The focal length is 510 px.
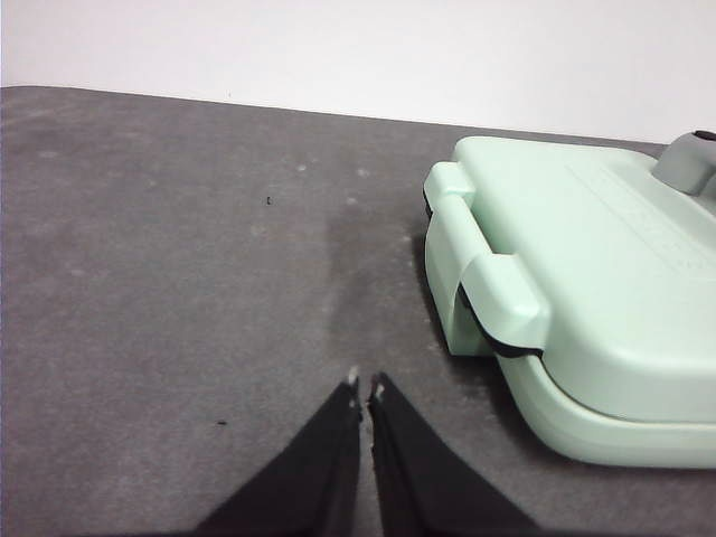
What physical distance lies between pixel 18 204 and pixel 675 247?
1.504ft

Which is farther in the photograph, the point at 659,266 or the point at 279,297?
the point at 279,297

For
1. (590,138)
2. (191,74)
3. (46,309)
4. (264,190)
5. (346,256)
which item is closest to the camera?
(46,309)

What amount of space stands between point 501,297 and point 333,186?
29.5cm

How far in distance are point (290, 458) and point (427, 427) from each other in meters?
0.026

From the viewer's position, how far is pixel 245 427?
25.1cm

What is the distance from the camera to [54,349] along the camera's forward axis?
0.279 metres

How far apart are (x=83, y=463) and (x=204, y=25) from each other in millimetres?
560

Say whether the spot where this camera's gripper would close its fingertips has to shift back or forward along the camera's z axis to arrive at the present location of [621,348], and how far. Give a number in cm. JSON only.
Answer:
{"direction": "forward", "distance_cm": 8.2}

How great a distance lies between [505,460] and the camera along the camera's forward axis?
0.828ft

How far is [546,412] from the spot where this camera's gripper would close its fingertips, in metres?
0.135

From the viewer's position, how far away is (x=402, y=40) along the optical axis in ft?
2.155

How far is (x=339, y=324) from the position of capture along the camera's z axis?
1.062 feet

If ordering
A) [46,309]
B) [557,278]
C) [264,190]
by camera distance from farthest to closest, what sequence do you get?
1. [264,190]
2. [46,309]
3. [557,278]

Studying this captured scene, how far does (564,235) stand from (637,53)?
563 mm

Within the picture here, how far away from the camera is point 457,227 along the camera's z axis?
0.988 feet

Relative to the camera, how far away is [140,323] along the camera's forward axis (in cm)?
30.3

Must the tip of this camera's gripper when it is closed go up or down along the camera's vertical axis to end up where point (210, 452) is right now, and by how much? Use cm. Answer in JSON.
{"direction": "down", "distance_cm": 5.6}

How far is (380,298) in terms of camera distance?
1.159ft

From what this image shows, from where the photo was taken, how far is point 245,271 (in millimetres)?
361

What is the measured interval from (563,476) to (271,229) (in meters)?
0.275

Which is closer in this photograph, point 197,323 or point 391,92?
point 197,323

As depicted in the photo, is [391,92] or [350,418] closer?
[350,418]

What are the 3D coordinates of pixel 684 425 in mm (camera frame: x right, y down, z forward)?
(137, 68, 220)

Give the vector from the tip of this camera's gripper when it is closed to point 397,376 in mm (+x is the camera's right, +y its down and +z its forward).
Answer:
(17, 32, 169)

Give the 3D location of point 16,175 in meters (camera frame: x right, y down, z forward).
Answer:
(-0.303, -0.081, 0.442)

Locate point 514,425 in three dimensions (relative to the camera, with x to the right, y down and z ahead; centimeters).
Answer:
(7.8, 8.3, 27.1)
